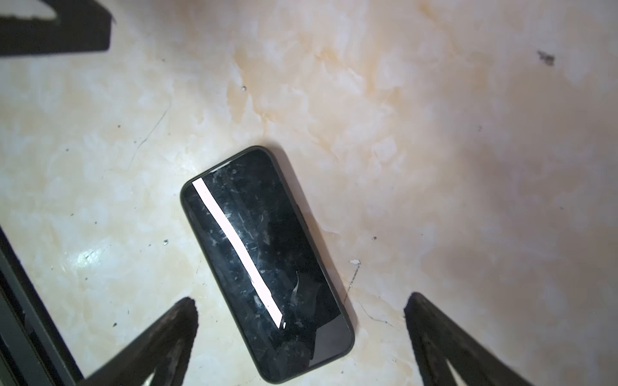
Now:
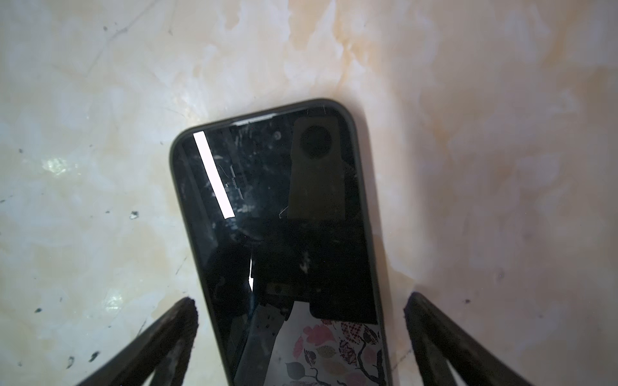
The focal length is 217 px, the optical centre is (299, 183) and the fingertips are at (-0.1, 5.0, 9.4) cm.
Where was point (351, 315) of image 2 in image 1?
[302, 264]
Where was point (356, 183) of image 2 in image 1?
[281, 185]
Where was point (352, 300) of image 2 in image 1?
[299, 252]
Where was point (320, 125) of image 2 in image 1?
[255, 159]
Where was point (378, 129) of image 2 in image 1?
[291, 151]
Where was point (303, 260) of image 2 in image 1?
[265, 237]
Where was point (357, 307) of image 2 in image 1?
[304, 257]
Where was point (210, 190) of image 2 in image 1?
[206, 211]
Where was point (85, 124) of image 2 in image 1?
[130, 196]
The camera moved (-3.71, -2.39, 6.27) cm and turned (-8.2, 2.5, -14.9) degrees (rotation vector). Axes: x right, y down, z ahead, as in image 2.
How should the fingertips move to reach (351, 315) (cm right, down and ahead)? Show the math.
In image 1: (302, 264)
Lens distortion: small
Without the rotation = (302, 264) rotated by (8.2, -2.5, 14.9) degrees = (276, 228)
Parallax in y = 228 - 315 = -87 px
Pixels from centre = 228 - 183 = 45 px
Depth = (focal length * move down - pixels from centre * move ahead) / parallax = (217 * (-2.39) - 45 * 6.27) / (-87) = (-518.63 - 282.15) / (-87) = -800.78 / (-87) = 9.2 cm
Right of the camera: about 2.2 cm
Down from the camera: about 5.3 cm
From the fingertips = (right, down, depth) - fingertips = (2.2, 5.3, 9.2) - (-0.1, 5.0, 9.4) = (2.3, 0.3, -0.2) cm
If I closed now, would that point be between the fingertips? maybe
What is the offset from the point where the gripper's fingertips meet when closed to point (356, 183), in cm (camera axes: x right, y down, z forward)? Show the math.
In image 1: (281, 185)
Lens distortion: small
Without the rotation = (281, 185) rotated by (8.2, -2.5, 14.9) degrees = (275, 148)
Parallax in x = 275 - 356 = -81 px
Pixels from centre = 275 - 299 = -24 px
Depth = (focal length * move right - pixels from centre * move ahead) / parallax = (217 * (-3.71) - (-24) * 6.27) / (-81) = (-805.07 - (-150.48)) / (-81) = -654.59 / (-81) = 8.1 cm
Right of the camera = (x - centre x) * depth / focal length = (356 - 299) * 8.1 / 217 = 2.1 cm
Down from the camera = (y - centre y) * depth / focal length = (183 - 183) * 8.1 / 217 = 0.0 cm
From the fingertips = (right, down, depth) - fingertips = (2.1, 0.0, 8.1) - (-0.1, 5.0, 9.4) = (2.2, -5.0, -1.3) cm
If I closed now, would that point be between the fingertips? no
